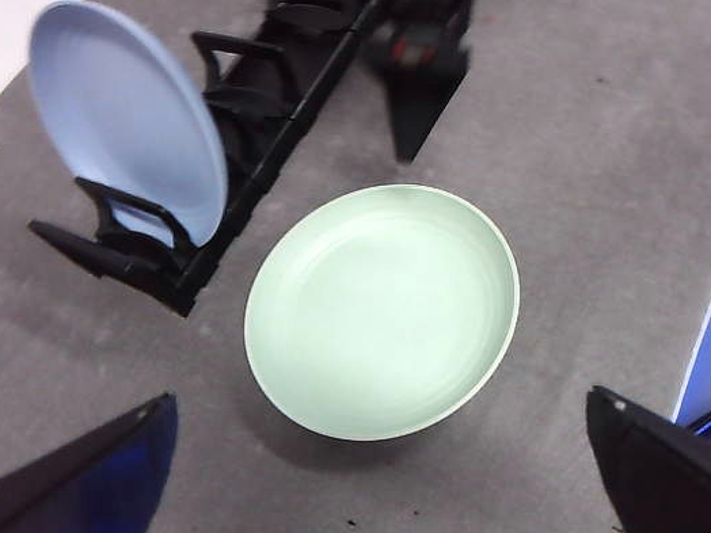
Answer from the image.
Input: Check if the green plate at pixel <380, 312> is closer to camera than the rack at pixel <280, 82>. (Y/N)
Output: Y
